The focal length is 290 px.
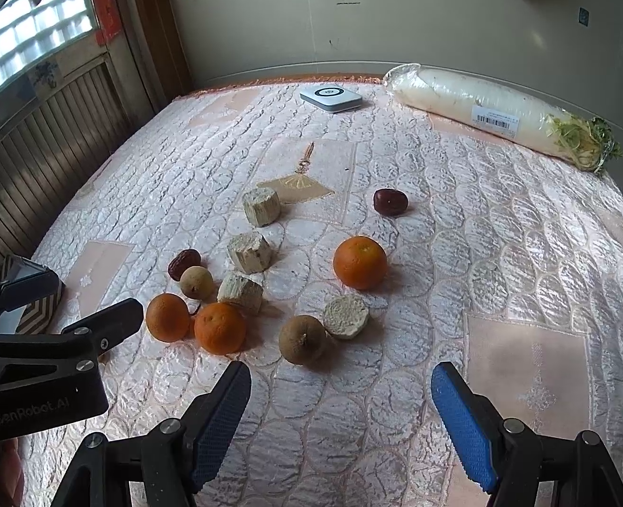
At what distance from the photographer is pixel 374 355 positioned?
16.0cm

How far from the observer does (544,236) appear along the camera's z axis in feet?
0.65

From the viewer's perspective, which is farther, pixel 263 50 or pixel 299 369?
pixel 263 50

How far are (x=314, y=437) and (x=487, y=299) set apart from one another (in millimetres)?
142

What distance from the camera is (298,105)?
0.41 metres

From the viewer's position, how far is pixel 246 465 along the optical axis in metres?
0.13

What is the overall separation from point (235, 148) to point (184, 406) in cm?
29.4

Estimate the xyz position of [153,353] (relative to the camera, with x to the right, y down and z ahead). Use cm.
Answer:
(-11.6, 6.8, 18.0)

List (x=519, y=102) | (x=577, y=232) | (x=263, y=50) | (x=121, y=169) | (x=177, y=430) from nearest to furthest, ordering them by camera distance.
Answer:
(x=177, y=430) < (x=577, y=232) < (x=519, y=102) < (x=121, y=169) < (x=263, y=50)

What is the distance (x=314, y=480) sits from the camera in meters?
0.12

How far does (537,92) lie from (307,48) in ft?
1.92

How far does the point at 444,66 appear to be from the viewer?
543mm

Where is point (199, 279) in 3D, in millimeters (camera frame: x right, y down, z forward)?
(-79, 17, 194)

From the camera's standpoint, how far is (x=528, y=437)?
52mm

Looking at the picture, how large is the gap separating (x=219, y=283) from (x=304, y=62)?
0.67 meters

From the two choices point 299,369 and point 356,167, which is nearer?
point 299,369

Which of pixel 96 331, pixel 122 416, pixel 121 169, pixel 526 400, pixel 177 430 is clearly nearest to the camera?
pixel 177 430

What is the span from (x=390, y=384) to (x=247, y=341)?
0.09 m

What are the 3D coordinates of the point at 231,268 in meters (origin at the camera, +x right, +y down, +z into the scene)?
(-0.061, 0.011, 0.217)

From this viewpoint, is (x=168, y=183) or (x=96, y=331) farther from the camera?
(x=168, y=183)

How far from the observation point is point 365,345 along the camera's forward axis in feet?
0.54

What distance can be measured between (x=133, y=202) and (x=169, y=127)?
0.745ft

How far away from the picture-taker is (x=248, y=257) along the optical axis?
203 millimetres
